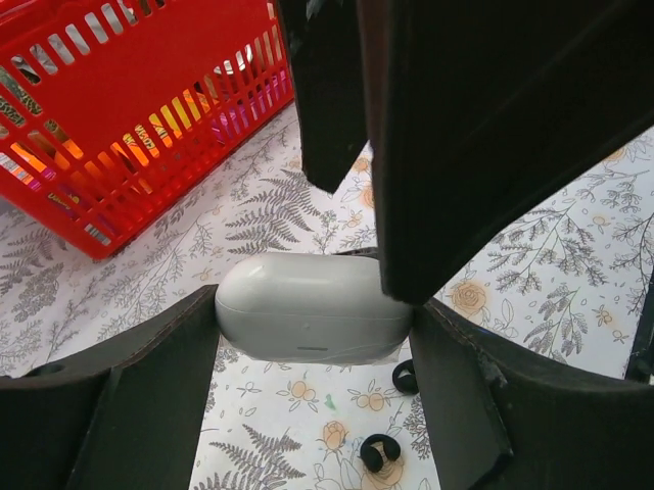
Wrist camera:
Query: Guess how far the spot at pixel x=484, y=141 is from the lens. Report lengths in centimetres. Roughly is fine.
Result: The range from the camera to the spot at pixel x=484, y=141 is 8 centimetres.
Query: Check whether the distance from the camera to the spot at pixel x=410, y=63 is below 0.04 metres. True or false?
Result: false
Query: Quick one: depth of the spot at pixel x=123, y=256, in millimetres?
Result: The camera is separated from the spot at pixel x=123, y=256 by 445 millimetres.
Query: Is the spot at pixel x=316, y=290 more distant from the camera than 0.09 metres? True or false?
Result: true
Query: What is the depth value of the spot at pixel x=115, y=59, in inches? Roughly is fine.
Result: From the viewpoint of this photo, the spot at pixel x=115, y=59 is 14 inches away.
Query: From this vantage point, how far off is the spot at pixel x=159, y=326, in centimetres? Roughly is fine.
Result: The depth of the spot at pixel x=159, y=326 is 10 centimetres.
